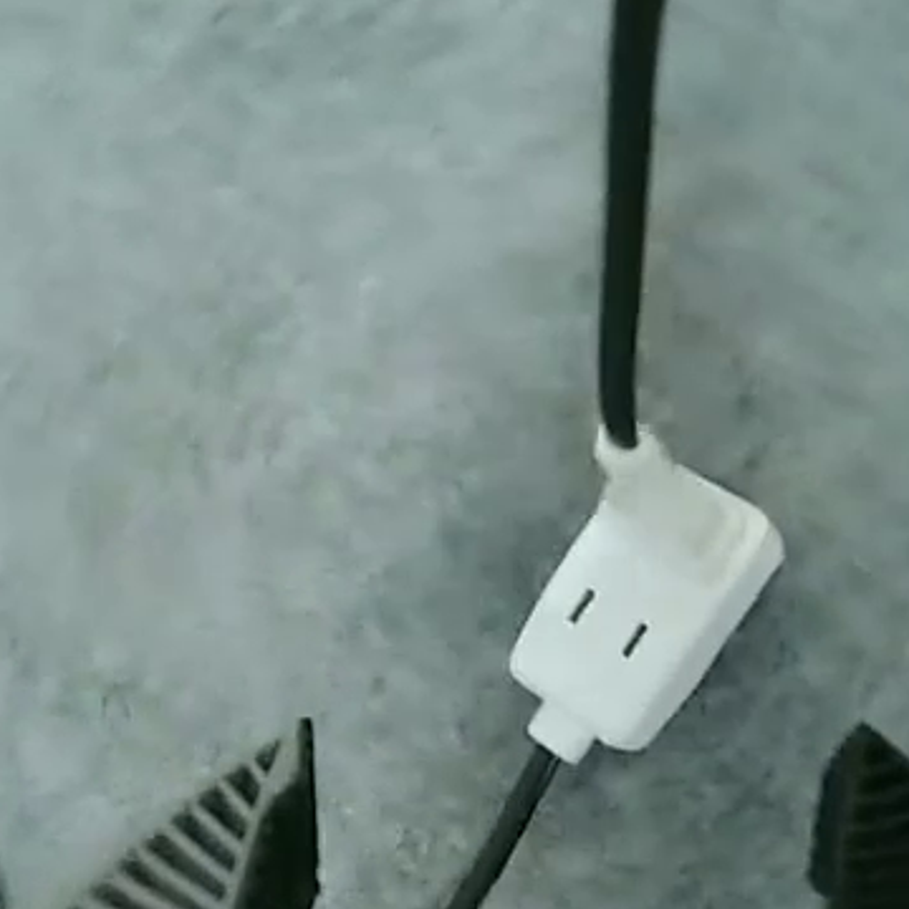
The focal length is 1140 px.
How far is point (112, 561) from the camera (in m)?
0.230
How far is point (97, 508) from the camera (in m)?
0.232
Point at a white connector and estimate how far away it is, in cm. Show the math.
Pixel: (675, 556)
Opposite edges: (531, 731), (703, 481)
Size in the image = √((703 − 531)² + (731 − 481)²) = 303 px
Physical size ≈ 4.8 cm
Depth = focal length × physical size / size in the image = 1140 × 4.8 / 303 = 18.1 cm
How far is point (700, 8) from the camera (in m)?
0.203
